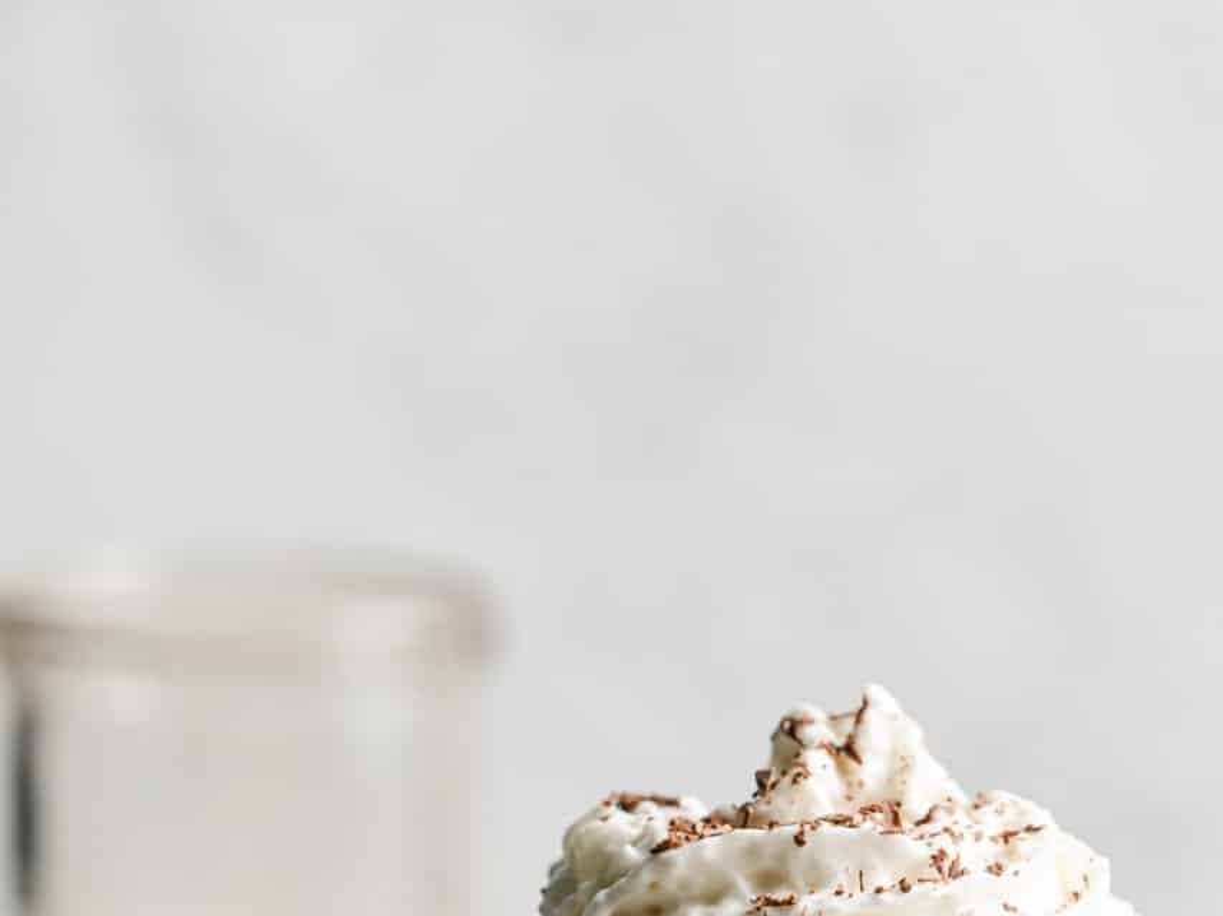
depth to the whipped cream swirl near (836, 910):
0.623 m.
